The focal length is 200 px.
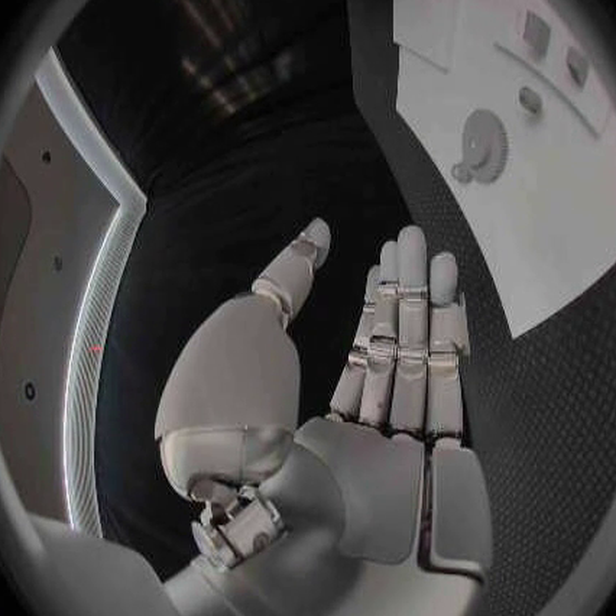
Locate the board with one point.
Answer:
(548, 236)

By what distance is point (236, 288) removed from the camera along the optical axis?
94.4cm

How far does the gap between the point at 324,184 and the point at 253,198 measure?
0.433m

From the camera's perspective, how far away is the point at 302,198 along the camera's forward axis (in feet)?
3.339

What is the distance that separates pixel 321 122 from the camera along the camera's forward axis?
3.989 feet

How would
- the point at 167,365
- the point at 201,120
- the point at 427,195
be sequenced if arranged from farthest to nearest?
the point at 201,120, the point at 167,365, the point at 427,195

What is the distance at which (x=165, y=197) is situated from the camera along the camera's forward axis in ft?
4.855

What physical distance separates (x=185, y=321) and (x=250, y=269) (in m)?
0.438

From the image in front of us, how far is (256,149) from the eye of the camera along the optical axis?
128.6 centimetres

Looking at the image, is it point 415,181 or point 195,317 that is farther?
point 195,317

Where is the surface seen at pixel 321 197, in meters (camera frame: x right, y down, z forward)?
(0.069, -0.470, 0.990)

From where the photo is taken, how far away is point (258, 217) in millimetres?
1058

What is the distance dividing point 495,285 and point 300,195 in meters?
1.020

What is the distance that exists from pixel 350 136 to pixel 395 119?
976 mm

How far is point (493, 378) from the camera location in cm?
17.7

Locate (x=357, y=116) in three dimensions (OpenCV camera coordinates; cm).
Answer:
(34.4, -111.0, 115.0)

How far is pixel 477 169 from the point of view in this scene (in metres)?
0.135
